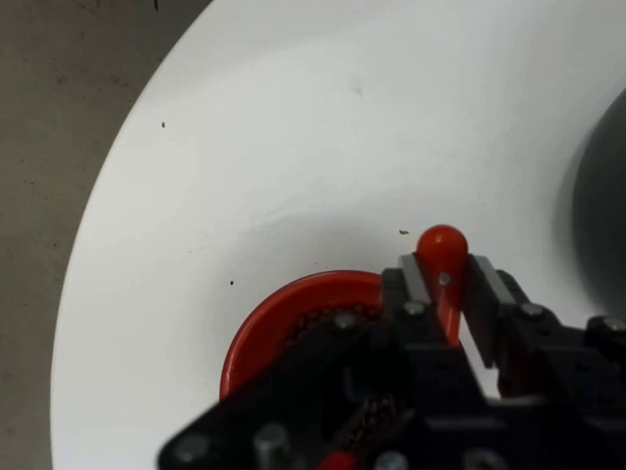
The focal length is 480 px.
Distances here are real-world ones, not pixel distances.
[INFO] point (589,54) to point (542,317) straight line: 29 cm
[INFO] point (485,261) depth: 16 cm
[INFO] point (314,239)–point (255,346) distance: 9 cm
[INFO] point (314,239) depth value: 36 cm
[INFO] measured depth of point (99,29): 112 cm
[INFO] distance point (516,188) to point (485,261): 21 cm
